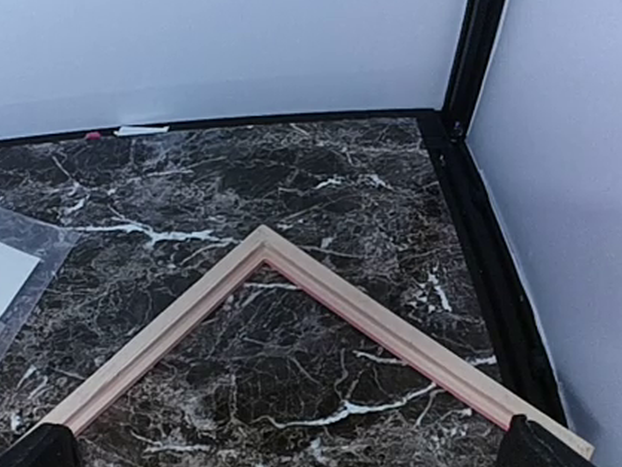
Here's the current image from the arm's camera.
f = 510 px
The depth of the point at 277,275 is 43.5 cm.
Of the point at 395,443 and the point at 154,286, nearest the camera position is the point at 395,443.
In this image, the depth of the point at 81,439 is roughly 33.8 cm.
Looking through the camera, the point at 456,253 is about 45.2 cm away.
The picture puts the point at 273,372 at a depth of 38.2 cm.
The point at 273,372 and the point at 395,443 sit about 10.7 cm from each other.
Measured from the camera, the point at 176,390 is 37.0 cm away.
